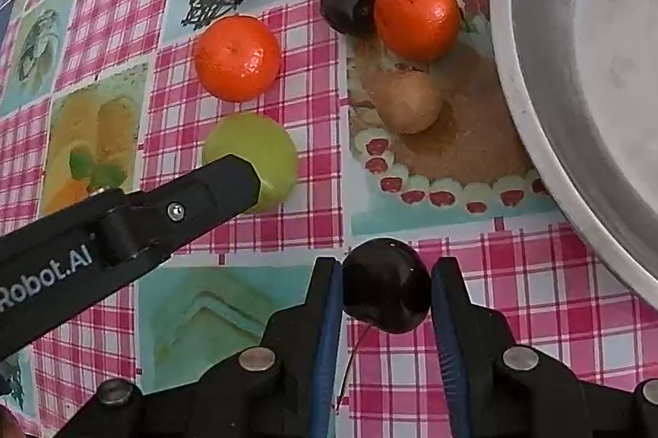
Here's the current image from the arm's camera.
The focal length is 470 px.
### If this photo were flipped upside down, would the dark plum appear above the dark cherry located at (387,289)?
No

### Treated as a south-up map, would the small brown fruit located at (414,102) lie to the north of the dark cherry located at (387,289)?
No

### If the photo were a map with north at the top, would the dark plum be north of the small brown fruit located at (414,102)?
Yes

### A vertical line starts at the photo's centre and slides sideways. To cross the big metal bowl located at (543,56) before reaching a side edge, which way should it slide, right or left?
Right

